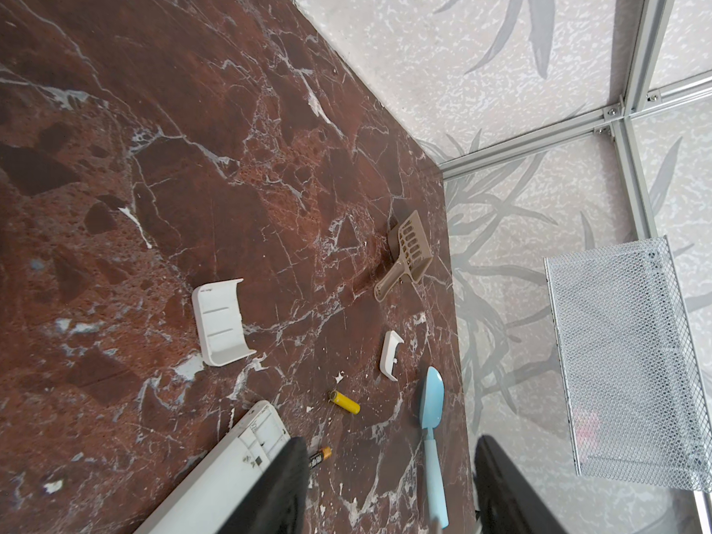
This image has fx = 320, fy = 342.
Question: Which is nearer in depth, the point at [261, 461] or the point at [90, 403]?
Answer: The point at [90, 403].

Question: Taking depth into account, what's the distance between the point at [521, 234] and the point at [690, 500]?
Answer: Approximately 51.6 cm.

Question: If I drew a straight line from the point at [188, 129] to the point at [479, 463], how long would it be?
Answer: Approximately 27.6 cm.

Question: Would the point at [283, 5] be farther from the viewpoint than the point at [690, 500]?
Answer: No.

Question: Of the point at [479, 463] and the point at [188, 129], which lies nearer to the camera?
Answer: The point at [479, 463].

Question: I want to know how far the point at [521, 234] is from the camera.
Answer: Approximately 68.0 cm.

